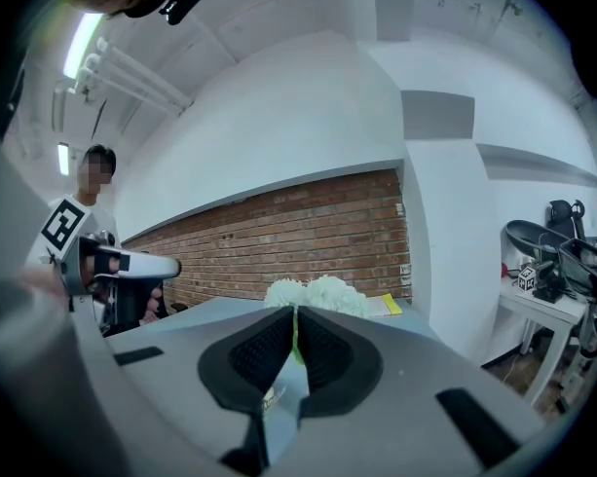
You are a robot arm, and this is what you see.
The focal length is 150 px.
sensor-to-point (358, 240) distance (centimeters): 72.4
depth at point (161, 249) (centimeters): 131.3
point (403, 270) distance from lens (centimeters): 65.0
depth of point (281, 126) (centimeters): 71.7
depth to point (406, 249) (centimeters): 64.9
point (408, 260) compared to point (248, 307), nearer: point (408, 260)
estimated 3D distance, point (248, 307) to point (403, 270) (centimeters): 86.5
